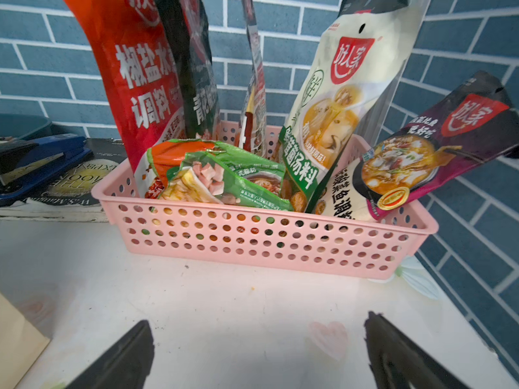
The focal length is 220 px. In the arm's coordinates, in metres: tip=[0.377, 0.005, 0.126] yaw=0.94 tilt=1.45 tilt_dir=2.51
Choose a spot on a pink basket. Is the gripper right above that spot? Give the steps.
Pink basket: pixel (231, 234)
Where the gripper would land: below the image
Gap right in the image ≈ -0.022 m
Gap up in the image ≈ 0.124 m
Image right, in the arm's axes = (cos(yaw), sin(yaw)) = (cos(0.94), sin(0.94)) = (0.590, 0.808)
Image up, in the arm's axes = (-sin(yaw), cos(yaw)) = (-0.808, 0.590)
Move = gap right × image right + gap up × image up = -0.022 × (0.590, 0.808) + 0.124 × (-0.808, 0.590) = (-0.113, 0.055) m
New position = tip + move = (0.377, 0.005) + (-0.113, 0.055) = (0.264, 0.060) m
Distance to move = √((-0.113)² + 0.055²) = 0.126 m
Lined up (within 0.02 m)? 0.126 ≥ 0.02, so no
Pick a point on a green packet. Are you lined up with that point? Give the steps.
Green packet: pixel (205, 181)
Where the gripper would land: below the image
Gap right in the image ≈ -0.045 m
Gap up in the image ≈ 0.118 m
Image right, in the arm's axes = (cos(yaw), sin(yaw)) = (cos(0.94), sin(0.94)) = (0.590, 0.808)
Image up, in the arm's axes = (-sin(yaw), cos(yaw)) = (-0.808, 0.590)
Move = gap right × image right + gap up × image up = -0.045 × (0.590, 0.808) + 0.118 × (-0.808, 0.590) = (-0.122, 0.033) m
New position = tip + move = (0.377, 0.005) + (-0.122, 0.033) = (0.255, 0.038) m
Distance to move = √((-0.122)² + 0.033²) = 0.126 m
Lined up (within 0.02 m)? 0.126 ≥ 0.02, so no
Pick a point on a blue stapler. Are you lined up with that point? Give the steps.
Blue stapler: pixel (21, 164)
Where the gripper would land: below the image
Gap right in the image ≈ -0.313 m
Gap up in the image ≈ 0.216 m
Image right, in the arm's axes = (cos(yaw), sin(yaw)) = (cos(0.94), sin(0.94)) = (0.590, 0.808)
Image up, in the arm's axes = (-sin(yaw), cos(yaw)) = (-0.808, 0.590)
Move = gap right × image right + gap up × image up = -0.313 × (0.590, 0.808) + 0.216 × (-0.808, 0.590) = (-0.359, -0.125) m
New position = tip + move = (0.377, 0.005) + (-0.359, -0.125) = (0.018, -0.120) m
Distance to move = √((-0.359)² + (-0.125)²) = 0.380 m
Lined up (within 0.02 m)? 0.380 ≥ 0.02, so no
